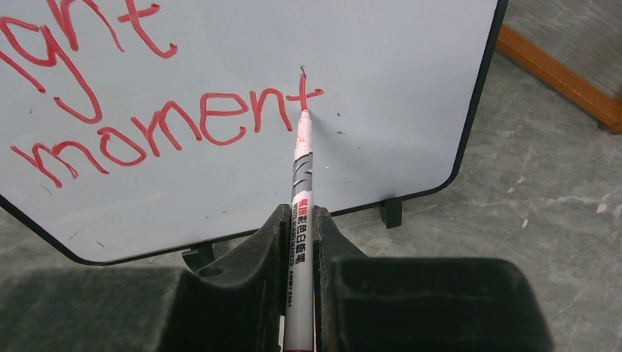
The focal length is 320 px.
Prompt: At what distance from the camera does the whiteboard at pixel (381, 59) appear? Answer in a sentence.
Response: The whiteboard at pixel (381, 59) sits about 16.3 centimeters away.

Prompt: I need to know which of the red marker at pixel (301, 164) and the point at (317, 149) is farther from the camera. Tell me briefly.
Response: Farther: the point at (317, 149)

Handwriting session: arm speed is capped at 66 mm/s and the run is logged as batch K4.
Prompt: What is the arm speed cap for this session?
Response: The arm speed is capped at 66 mm/s.

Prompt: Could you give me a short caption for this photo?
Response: A black gripper holds a red marker against a whiteboard with red handwriting on it.

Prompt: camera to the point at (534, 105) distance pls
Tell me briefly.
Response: Close to 30.4 centimeters.

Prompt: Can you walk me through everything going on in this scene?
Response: A dark gripper reaches in from the bottom, holding a white-bodied marker whose tip touches the end of the word "moment" written in red on a whiteboard. Part of another word, ending in "ght", is visible above it. The board has a black edge and rounded corner, with a grey, stained floor and an orange-brown bar beyond it.

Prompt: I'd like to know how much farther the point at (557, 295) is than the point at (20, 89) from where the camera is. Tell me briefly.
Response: 12.6 centimeters farther.

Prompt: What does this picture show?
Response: It shows a gripper with a marker at a whiteboard where red letters, including the word "moment", have been written.

